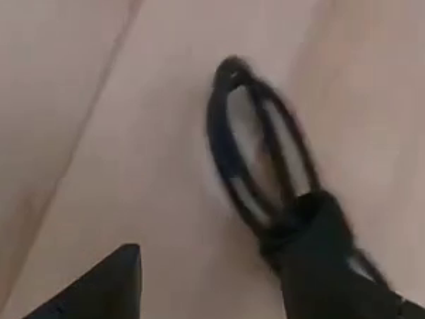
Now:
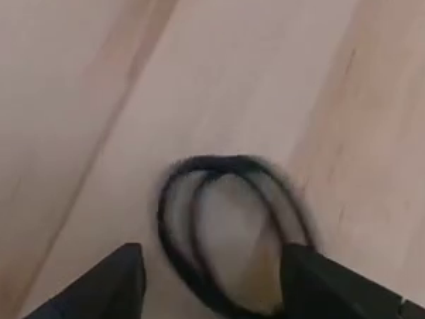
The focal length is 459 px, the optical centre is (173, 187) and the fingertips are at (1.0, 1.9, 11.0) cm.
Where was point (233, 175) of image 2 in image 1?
[243, 88]
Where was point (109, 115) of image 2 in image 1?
[109, 49]
